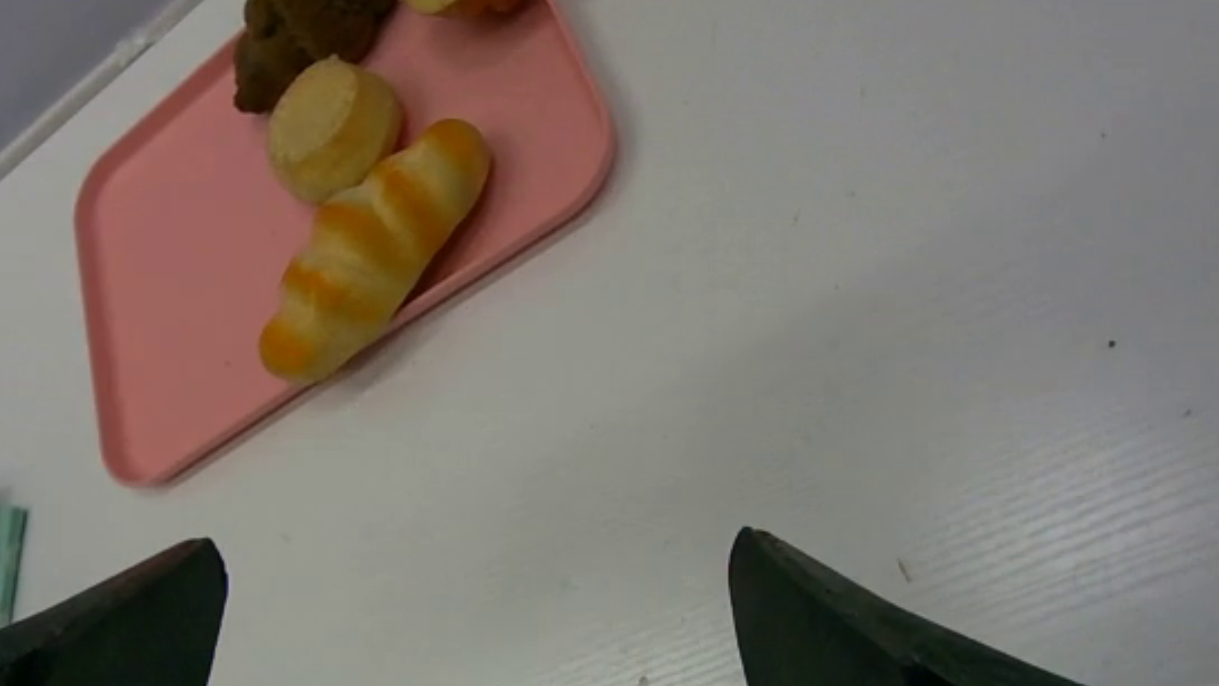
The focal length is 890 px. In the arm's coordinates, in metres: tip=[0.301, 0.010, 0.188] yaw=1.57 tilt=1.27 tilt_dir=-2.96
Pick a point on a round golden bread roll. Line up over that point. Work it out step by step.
Round golden bread roll: pixel (335, 124)
Going straight down, the gripper lands at: (759, 644)
Gap right in the image ~ -0.145 m
Gap up in the image ~ 0.226 m
Image right, in the arm's axes = (cos(yaw), sin(yaw)) = (cos(1.57), sin(1.57)) = (0.001, 1.000)
Image up, in the arm's axes = (-sin(yaw), cos(yaw)) = (-1.000, 0.001)
Move = gap right * image right + gap up * image up = -0.145 * (0.001, 1.000) + 0.226 * (-1.000, 0.001) = (-0.226, -0.145) m
New position = tip + move = (0.301, 0.010) + (-0.226, -0.145) = (0.075, -0.135) m
Length of the move = sqrt((-0.226)**2 + (-0.145)**2) = 0.269 m
Lined up to begin with (within 0.02 m)? 0.269 >= 0.02, so no
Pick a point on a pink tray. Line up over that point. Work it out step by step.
Pink tray: pixel (191, 229)
Going straight down, the gripper lands at: (759, 644)
Gap right in the image ~ -0.276 m
Gap up in the image ~ 0.237 m
Image right, in the arm's axes = (cos(yaw), sin(yaw)) = (cos(1.57), sin(1.57)) = (0.001, 1.000)
Image up, in the arm's axes = (-sin(yaw), cos(yaw)) = (-1.000, 0.001)
Move = gap right * image right + gap up * image up = -0.276 * (0.001, 1.000) + 0.237 * (-1.000, 0.001) = (-0.237, -0.276) m
New position = tip + move = (0.301, 0.010) + (-0.237, -0.276) = (0.064, -0.266) m
Length of the move = sqrt((-0.237)**2 + (-0.276)**2) = 0.364 m
Lined up to begin with (within 0.02 m)? 0.364 >= 0.02, so no
